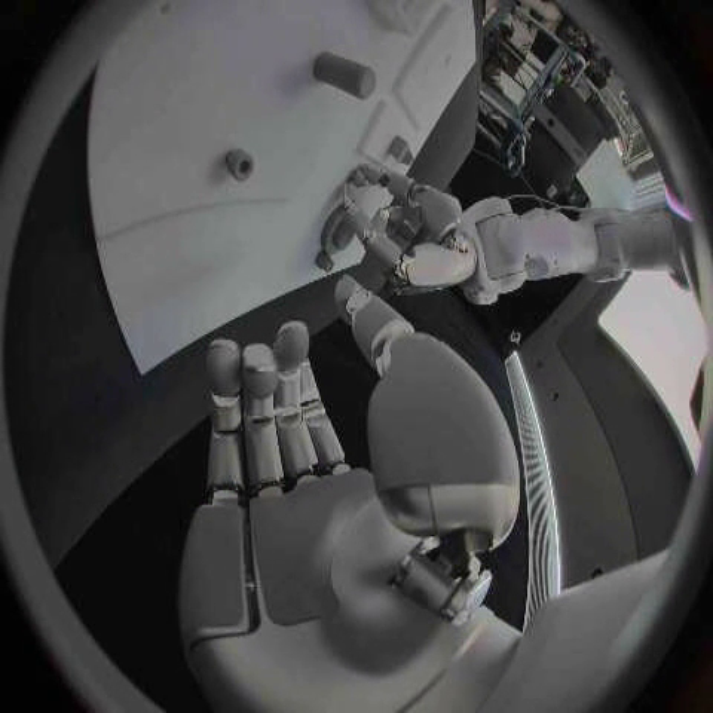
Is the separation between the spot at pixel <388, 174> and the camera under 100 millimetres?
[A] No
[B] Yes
[A] No
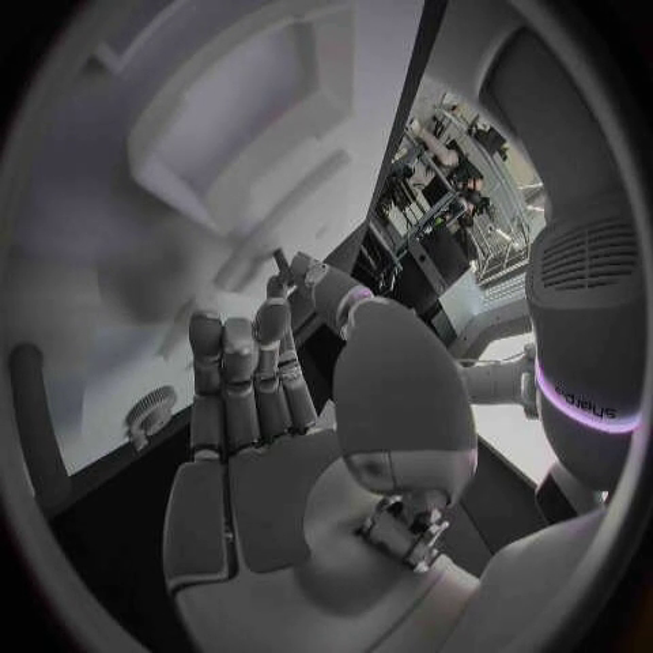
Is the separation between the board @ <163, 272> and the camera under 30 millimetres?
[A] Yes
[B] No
[B] No
